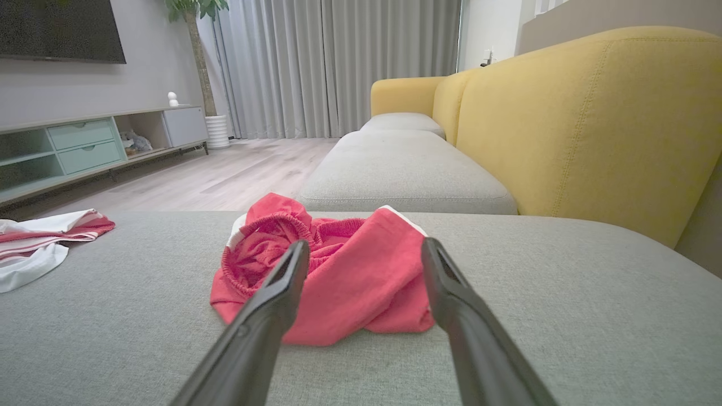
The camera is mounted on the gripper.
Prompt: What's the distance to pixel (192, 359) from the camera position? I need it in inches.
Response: I'd say 8.6 in.

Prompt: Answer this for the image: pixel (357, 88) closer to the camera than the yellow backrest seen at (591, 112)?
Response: no

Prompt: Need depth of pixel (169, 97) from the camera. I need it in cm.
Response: 266.1 cm or so.

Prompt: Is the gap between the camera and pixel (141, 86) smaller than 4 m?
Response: yes

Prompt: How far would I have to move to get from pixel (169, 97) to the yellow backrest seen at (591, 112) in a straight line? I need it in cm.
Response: About 332.5 cm.

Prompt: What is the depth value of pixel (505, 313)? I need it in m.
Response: About 0.250 m.

